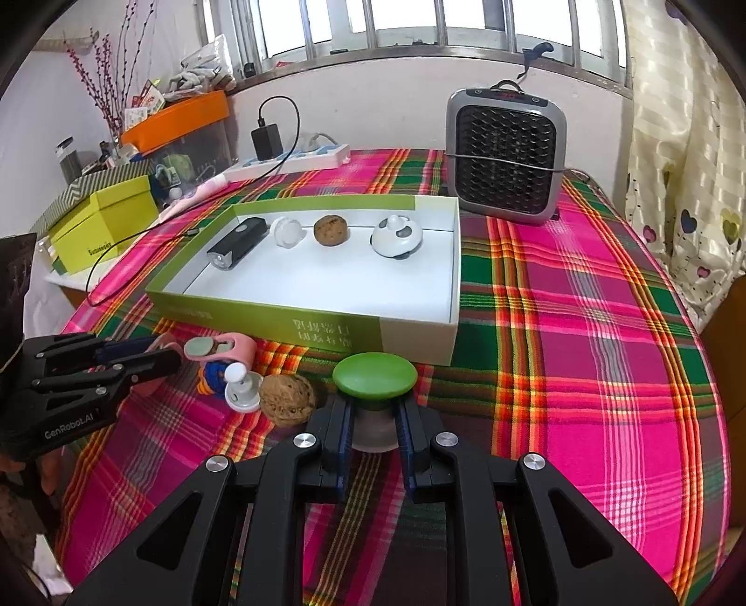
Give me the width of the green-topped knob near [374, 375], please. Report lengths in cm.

about 3.3 cm

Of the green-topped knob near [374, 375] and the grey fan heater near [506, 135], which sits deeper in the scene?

the grey fan heater

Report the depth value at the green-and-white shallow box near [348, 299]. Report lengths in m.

about 0.201 m

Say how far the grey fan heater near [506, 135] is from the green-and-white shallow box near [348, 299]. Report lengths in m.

about 0.200 m

